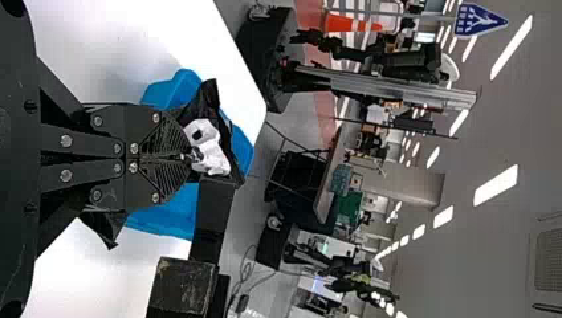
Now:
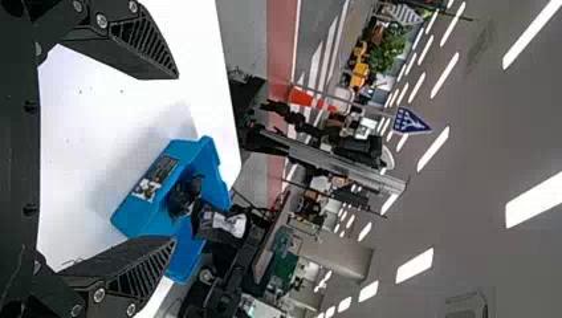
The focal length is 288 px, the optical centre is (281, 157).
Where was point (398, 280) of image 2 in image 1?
[476, 202]
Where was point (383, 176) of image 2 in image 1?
[447, 91]
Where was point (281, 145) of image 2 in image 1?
[320, 78]
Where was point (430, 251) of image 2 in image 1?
[513, 167]
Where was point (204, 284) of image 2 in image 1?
[273, 230]
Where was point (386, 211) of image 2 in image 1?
[455, 131]
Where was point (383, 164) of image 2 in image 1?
[445, 77]
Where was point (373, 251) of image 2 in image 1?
[444, 176]
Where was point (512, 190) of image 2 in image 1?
out of view
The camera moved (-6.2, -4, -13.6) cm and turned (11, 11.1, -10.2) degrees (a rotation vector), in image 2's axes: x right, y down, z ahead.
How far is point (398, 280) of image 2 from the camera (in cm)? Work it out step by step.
Match in image 1: (476, 202)
Lens distortion: small
Without the rotation = (476, 202) rotated by (-11, -11.1, 10.2) degrees = (397, 282)
Shift in y = 282 - 280 = 2 px, too small to triangulate
Estimated depth ≈ 483.0 cm
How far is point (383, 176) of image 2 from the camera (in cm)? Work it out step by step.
Match in image 1: (447, 91)
Lens distortion: small
Without the rotation = (447, 91) rotated by (-11, -11.1, 10.2) degrees = (381, 173)
Shift in y = 173 - 176 = -3 px, too small to triangulate
Estimated depth ≈ 205.7 cm
